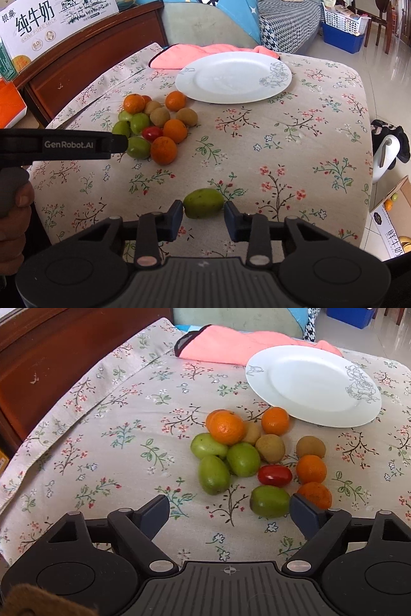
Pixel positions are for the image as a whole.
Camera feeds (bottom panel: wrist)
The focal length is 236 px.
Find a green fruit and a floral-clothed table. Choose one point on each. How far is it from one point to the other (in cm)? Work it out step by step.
Green fruit: pixel (270, 501), depth ~ 18.1 cm
Floral-clothed table: pixel (105, 419), depth ~ 28.1 cm
Difference across the image ~ 21.3 cm
Depth difference = 28.1 - 18.1 = 10.0 cm
Total distance = sqrt(difference across the image**2 + depth difference**2) = sqrt(21.3**2 + 10.0**2) = 23.5 cm
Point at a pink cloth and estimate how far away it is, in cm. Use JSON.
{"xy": [231, 348], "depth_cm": 36.4}
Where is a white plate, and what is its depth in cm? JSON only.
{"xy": [312, 388], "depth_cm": 31.5}
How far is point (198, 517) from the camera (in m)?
0.194
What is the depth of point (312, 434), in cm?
25.5
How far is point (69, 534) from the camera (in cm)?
7.3
